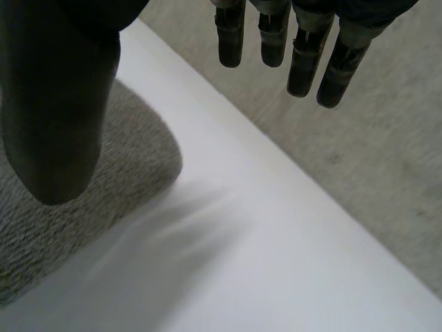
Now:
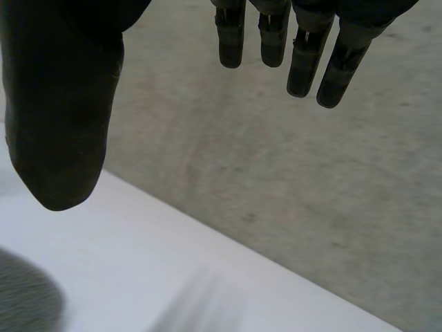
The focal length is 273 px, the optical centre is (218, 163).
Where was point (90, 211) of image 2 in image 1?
[186, 102]
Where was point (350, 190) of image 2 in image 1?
out of view
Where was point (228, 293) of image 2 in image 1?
[298, 215]
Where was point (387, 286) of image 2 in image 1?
out of view
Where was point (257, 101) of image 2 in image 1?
[391, 30]
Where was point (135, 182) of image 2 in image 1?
[225, 93]
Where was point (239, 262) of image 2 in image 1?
[312, 195]
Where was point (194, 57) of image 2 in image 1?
out of view
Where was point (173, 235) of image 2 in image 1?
[255, 149]
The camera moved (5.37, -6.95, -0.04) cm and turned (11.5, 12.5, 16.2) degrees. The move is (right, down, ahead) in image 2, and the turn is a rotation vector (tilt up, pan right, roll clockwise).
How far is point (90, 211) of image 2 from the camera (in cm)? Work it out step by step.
In image 1: (186, 102)
Lens distortion: small
With the camera's turn undone = (186, 102) rotated by (-11.5, -12.5, -16.2) degrees = (116, 176)
Disparity in y = 176 - 211 = -35 px
Pixels from centre = 176 - 163 = 13 px
Depth = (focal length * move down - pixels from centre * move ahead) / disparity = (273 * (-6.95) - 13 * (-0.04)) / (-35) = (-1897.35 - (-0.52)) / (-35) = -1896.83 / (-35) = 54.2 cm
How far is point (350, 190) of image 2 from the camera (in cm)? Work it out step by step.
In image 1: out of view, so can't triangulate
Depth by eye ~ 60.5 cm
